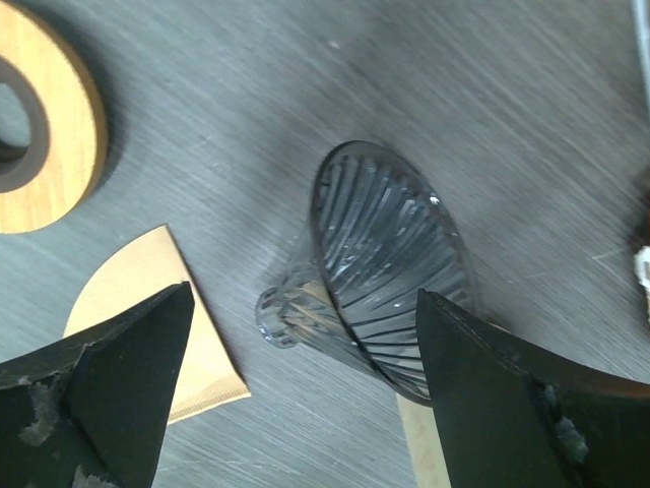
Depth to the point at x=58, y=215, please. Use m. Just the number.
0.194

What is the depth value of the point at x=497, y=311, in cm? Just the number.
24.6

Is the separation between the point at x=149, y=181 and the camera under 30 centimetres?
yes

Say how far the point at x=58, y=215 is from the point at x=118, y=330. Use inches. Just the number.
5.0

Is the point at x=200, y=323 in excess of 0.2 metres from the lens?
yes

